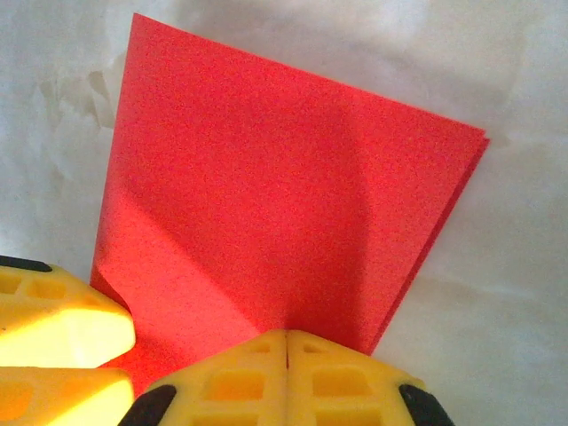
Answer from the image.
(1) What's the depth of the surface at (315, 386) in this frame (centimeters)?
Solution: Its depth is about 7 centimeters.
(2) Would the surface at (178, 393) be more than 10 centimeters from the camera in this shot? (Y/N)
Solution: N
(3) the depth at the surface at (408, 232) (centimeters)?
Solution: About 7 centimeters from the camera.
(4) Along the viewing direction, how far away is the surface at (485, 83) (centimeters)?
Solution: The surface at (485, 83) sits about 7 centimeters away.
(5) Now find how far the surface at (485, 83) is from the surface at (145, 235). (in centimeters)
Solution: Somewhere around 10 centimeters.
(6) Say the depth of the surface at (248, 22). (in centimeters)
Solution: The depth is 9 centimeters.
